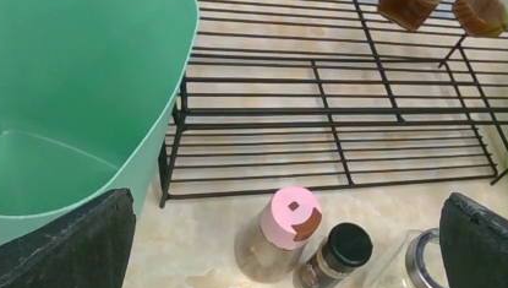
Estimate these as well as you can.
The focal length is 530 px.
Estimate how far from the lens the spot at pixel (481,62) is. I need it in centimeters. 79.0
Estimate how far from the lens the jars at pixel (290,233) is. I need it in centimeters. 44.6
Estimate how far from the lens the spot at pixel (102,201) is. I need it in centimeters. 13.4
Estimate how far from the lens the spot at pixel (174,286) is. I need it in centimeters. 50.4
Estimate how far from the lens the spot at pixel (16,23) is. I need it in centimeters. 43.8
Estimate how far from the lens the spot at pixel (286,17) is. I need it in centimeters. 74.2
